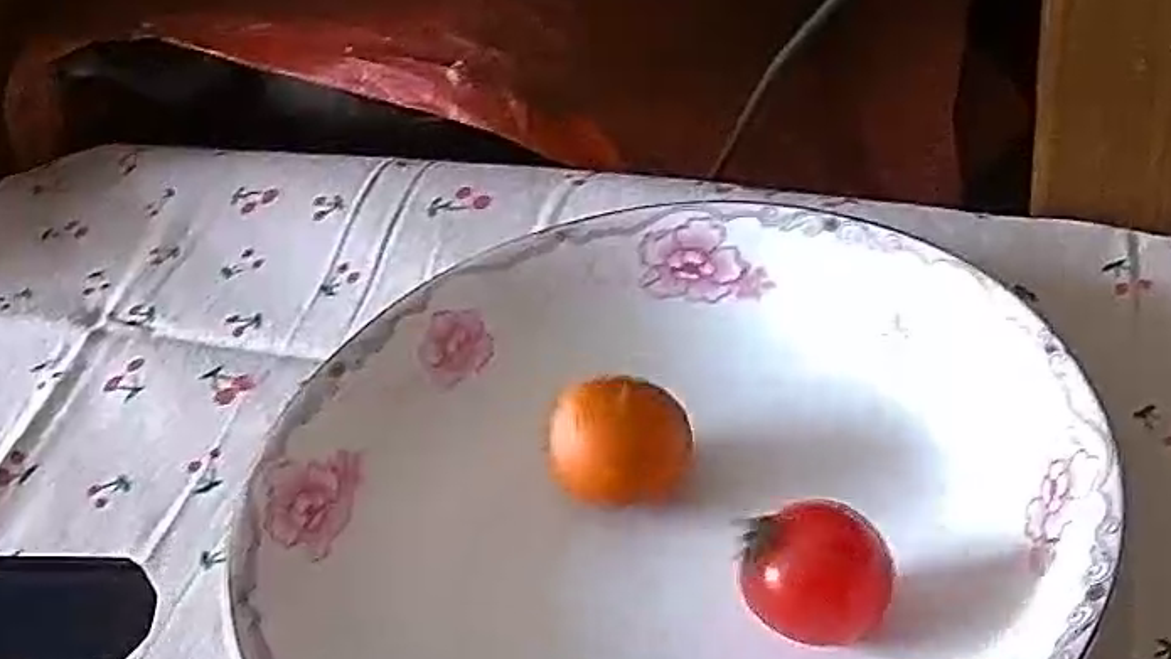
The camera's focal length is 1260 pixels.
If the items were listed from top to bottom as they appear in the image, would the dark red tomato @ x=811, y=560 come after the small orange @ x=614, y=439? yes
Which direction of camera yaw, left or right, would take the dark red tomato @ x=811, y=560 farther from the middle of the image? left
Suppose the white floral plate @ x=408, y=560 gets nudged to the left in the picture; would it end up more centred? no
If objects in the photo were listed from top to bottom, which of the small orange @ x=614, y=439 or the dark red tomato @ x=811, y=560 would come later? the dark red tomato
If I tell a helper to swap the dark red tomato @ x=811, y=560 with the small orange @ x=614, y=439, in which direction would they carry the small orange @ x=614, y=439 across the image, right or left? right
